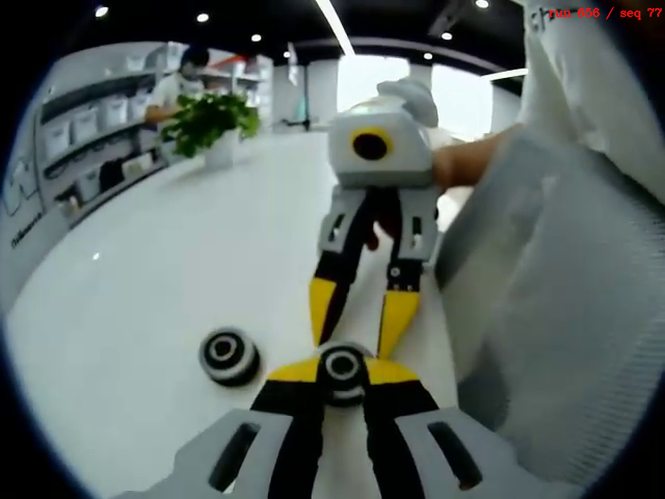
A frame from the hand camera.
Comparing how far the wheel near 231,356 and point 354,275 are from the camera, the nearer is the wheel near 231,356.
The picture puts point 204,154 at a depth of 60.8 cm.
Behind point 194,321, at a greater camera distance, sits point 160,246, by 9.6 cm.
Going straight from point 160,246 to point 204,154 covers 52.4 cm.
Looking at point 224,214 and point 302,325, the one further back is point 224,214.
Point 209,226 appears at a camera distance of 29.9 cm.
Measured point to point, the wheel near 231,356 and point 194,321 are 7.3 cm apart.
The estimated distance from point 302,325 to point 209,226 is 23.8 cm.
